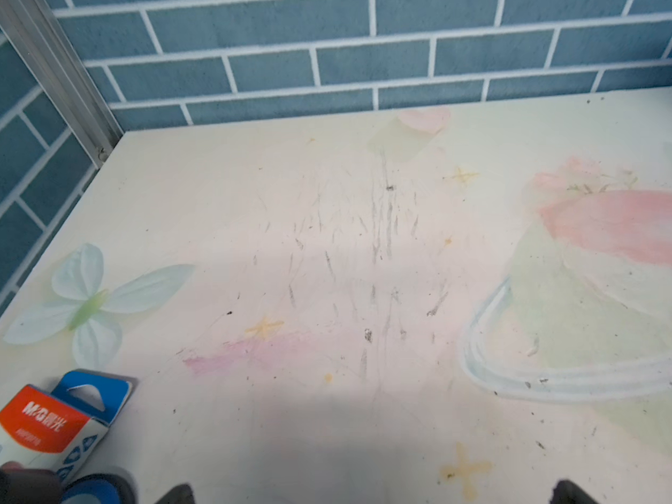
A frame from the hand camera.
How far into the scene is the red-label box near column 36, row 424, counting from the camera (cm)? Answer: 18.7 cm
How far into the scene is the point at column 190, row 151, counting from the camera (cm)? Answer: 37.7 cm
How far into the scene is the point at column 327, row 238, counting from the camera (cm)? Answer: 27.2 cm
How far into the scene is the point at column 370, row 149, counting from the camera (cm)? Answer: 34.2 cm
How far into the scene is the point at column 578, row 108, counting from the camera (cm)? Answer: 34.7 cm
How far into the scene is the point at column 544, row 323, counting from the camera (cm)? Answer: 19.9 cm
